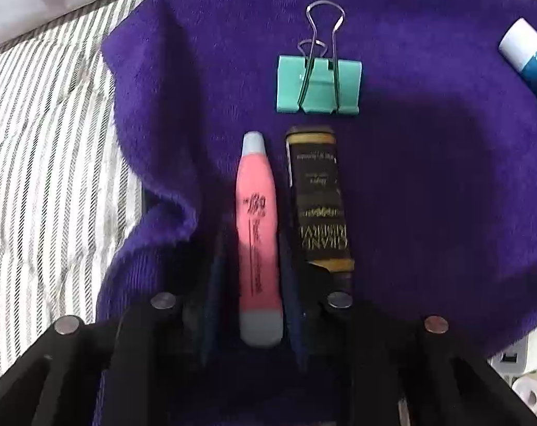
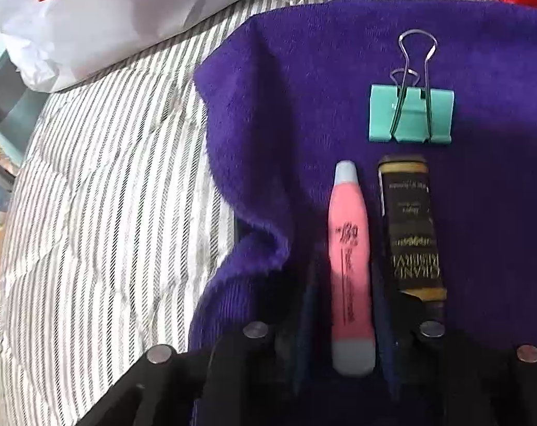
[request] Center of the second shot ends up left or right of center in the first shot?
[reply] Left
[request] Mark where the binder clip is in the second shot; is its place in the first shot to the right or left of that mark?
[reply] Left
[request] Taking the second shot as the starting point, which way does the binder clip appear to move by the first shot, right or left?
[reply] Left
